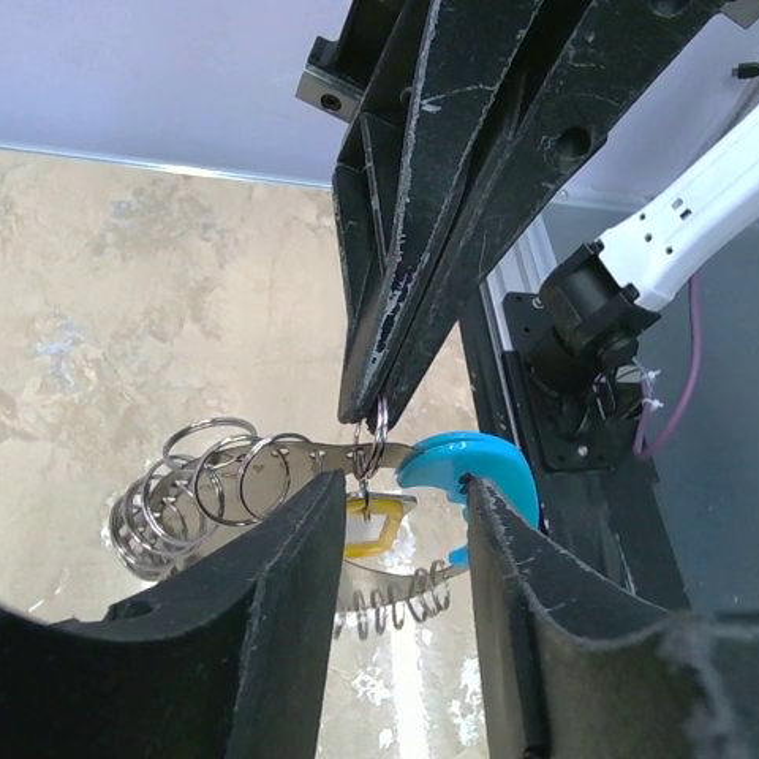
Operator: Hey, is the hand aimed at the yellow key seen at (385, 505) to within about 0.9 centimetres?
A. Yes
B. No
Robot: B
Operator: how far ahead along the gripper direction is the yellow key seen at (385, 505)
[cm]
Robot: 0.7 centimetres
